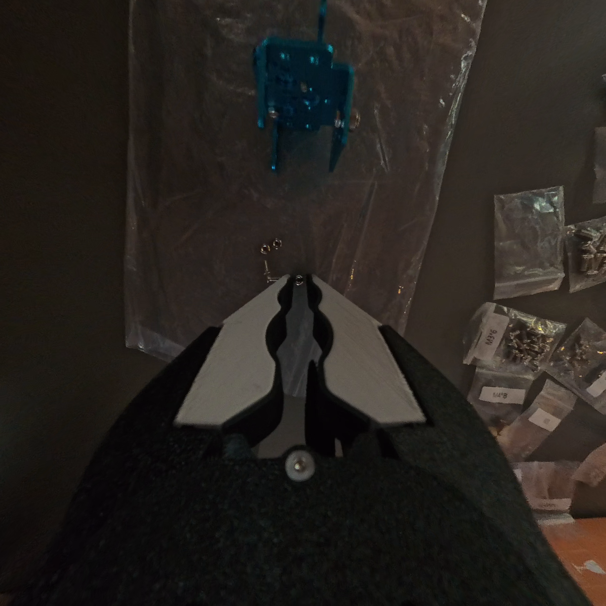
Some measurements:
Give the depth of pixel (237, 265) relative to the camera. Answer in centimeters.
approx. 15.3 centimeters
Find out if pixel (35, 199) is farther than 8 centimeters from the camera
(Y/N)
Y
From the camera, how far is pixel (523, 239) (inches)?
approx. 5.9 inches
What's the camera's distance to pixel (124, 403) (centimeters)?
approx. 17.1 centimeters
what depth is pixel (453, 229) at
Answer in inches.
approx. 5.9 inches
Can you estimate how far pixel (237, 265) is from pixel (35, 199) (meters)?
approx. 0.120 meters
